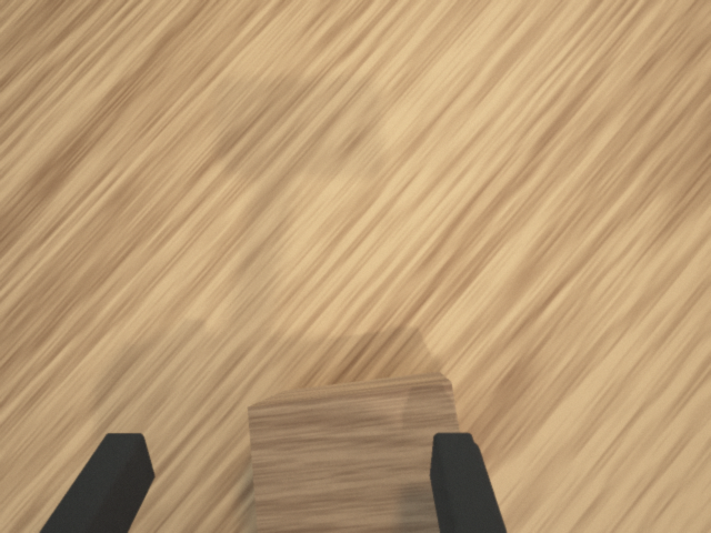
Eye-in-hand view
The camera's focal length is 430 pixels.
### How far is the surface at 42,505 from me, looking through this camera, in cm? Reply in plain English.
The distance from the camera to the surface at 42,505 is 17.1 centimetres.

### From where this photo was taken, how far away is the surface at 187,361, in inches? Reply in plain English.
Measured from the camera, the surface at 187,361 is 6.9 inches away.

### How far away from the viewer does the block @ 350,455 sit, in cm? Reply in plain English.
From where the picture was taken, the block @ 350,455 is about 12.3 centimetres away.

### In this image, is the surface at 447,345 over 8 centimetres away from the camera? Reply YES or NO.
YES

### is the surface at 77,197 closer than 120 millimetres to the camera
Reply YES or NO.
NO

